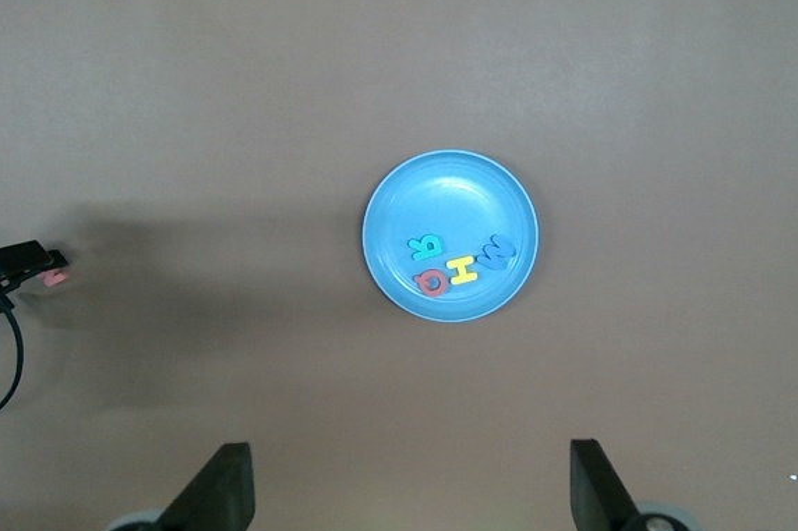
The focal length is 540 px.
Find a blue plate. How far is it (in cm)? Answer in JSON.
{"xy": [449, 236], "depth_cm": 62.6}
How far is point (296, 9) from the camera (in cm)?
58.4
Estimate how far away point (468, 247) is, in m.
0.628
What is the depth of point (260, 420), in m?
0.683
